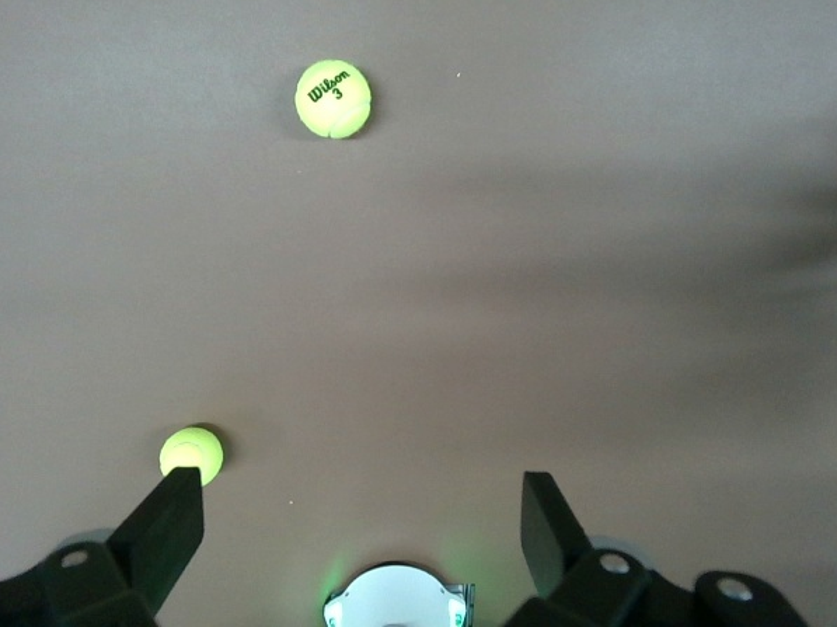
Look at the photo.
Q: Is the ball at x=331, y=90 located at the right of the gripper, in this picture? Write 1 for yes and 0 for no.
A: 0
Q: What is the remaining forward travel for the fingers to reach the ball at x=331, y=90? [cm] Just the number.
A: 32.5
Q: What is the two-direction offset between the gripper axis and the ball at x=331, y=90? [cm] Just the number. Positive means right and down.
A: (-4.7, -21.3)
